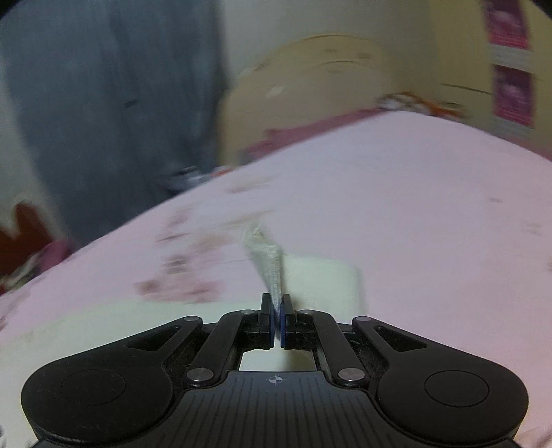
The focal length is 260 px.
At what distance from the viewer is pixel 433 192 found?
0.959 ft

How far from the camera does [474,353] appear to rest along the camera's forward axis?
0.14 metres

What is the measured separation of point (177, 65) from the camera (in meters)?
1.12

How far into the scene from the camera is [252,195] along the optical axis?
42.1 centimetres

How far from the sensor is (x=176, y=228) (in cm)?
41.1

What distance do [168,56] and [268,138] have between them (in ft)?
2.65

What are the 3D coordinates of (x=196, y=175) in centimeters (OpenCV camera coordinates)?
(-46.3, -36.0, 139.9)

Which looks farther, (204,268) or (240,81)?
(240,81)

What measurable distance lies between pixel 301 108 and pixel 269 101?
0.22m

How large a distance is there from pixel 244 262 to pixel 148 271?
6.14 inches

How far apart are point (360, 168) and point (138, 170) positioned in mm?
1375

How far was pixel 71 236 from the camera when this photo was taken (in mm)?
1322

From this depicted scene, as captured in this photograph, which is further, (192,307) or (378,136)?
(378,136)

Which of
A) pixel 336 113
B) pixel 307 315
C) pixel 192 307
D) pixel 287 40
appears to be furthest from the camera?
pixel 336 113

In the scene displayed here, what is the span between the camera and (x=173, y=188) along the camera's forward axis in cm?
141.6

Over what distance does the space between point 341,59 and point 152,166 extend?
1415mm

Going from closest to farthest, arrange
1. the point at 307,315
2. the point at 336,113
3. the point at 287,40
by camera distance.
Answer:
the point at 307,315, the point at 287,40, the point at 336,113

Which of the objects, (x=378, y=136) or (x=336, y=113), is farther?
(x=336, y=113)

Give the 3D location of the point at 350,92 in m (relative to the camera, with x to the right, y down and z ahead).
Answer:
(0.514, -1.016, 1.520)

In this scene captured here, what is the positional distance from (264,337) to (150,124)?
4.992 ft

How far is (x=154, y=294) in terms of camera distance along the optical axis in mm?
300

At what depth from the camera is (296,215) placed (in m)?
0.34

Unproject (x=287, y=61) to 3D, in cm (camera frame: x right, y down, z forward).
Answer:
(6.9, -109.2, 130.8)
